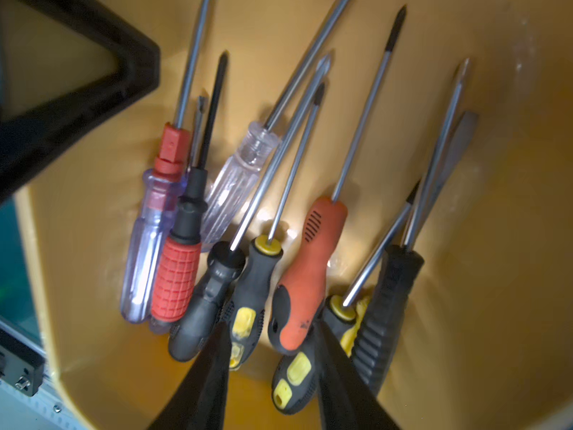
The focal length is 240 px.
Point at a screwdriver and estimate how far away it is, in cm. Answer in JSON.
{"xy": [191, 332], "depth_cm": 13.5}
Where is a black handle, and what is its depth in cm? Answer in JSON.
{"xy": [377, 338], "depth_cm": 11.4}
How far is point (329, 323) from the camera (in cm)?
12.6
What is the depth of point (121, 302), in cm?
12.9
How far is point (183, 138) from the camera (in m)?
0.111
